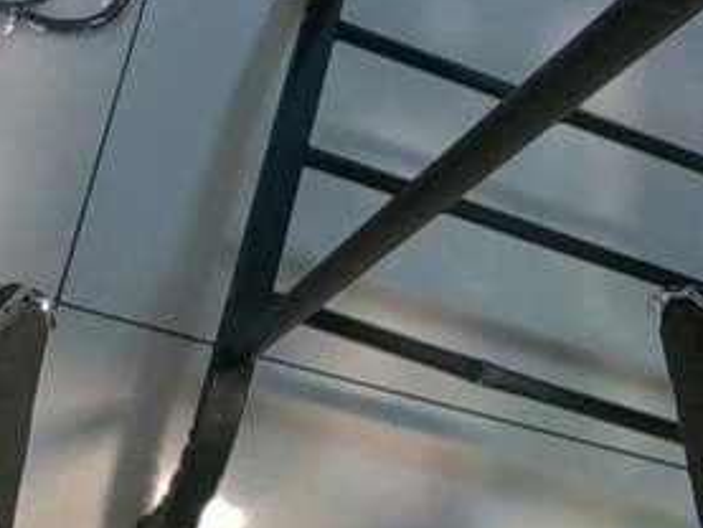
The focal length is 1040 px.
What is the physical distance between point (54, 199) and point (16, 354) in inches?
26.41

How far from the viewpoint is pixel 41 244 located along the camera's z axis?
28.75 inches

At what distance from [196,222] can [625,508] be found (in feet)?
1.314

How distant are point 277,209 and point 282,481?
204 millimetres

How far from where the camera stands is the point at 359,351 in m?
0.796

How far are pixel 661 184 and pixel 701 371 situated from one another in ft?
2.863

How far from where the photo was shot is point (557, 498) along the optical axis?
0.818 meters

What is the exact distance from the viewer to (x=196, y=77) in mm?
814

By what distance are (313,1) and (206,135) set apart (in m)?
0.147

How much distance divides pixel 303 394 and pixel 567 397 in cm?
18.9

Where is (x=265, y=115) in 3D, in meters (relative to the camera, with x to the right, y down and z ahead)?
(-0.069, -0.120, 0.826)

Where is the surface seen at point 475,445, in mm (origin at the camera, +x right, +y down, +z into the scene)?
(93, 136, 807)

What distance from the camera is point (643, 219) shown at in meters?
0.920

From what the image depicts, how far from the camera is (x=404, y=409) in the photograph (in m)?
0.795

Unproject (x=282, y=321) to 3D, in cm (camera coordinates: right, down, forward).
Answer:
(-3.7, 3.0, 56.3)

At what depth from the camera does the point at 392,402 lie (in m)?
0.792

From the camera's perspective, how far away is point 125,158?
0.772 m

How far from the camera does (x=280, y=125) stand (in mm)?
685
